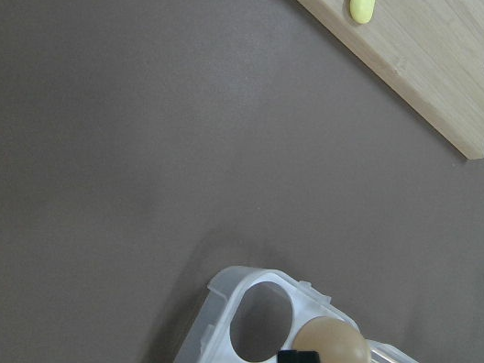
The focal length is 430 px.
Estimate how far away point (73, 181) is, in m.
0.211
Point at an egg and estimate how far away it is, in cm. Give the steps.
Pixel: (337, 342)
Edges: (293, 340), (365, 340)
Apparent span = 365 - 293 = 72 px
Actual span ≈ 3.9 cm
Distance = focal length · actual span / apparent span = 430 · 3.9 / 72 = 23.3 cm
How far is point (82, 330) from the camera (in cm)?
20.6
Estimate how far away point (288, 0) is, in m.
0.305
